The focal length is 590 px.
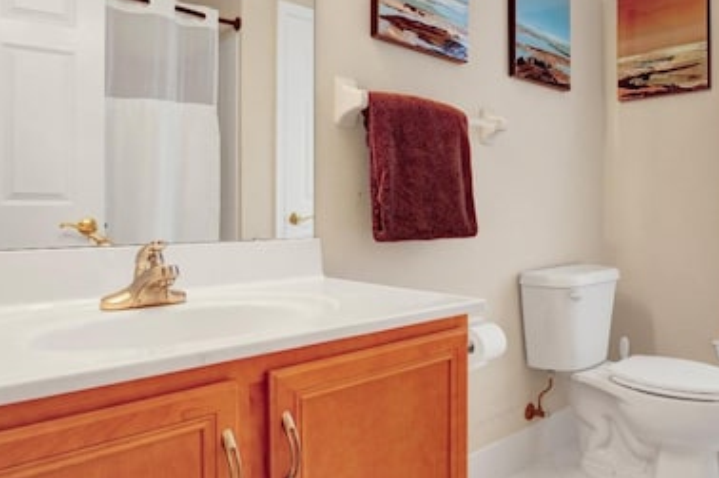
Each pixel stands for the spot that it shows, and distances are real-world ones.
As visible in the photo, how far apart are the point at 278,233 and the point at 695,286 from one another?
1716 millimetres

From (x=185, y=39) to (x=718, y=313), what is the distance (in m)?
2.09

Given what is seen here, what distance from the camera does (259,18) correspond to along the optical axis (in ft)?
4.76

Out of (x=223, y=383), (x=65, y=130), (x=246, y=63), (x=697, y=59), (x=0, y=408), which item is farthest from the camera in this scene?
(x=697, y=59)

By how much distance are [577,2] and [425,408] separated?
6.53ft

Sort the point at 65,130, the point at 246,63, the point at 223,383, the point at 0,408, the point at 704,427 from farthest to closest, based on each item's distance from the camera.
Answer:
the point at 704,427 → the point at 246,63 → the point at 65,130 → the point at 223,383 → the point at 0,408

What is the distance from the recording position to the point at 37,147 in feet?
3.88

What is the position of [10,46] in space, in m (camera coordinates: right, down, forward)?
(-0.62, -0.35, 1.15)

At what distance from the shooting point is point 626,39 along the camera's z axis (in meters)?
2.40

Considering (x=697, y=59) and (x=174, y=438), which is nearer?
(x=174, y=438)

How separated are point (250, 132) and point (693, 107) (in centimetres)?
178

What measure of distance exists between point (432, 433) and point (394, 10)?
3.84 feet

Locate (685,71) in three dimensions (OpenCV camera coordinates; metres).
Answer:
(1.30, -0.67, 2.21)

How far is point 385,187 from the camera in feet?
5.04

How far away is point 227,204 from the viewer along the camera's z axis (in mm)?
1422

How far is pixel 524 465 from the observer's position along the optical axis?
217 centimetres

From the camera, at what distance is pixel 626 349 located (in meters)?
2.27

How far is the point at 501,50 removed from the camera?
2.04 meters

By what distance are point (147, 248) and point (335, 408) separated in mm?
512

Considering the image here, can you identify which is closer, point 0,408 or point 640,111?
point 0,408

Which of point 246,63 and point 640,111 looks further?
point 640,111

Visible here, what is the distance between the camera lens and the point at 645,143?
2.37m

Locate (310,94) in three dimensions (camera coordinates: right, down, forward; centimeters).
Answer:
(-12, -37, 154)
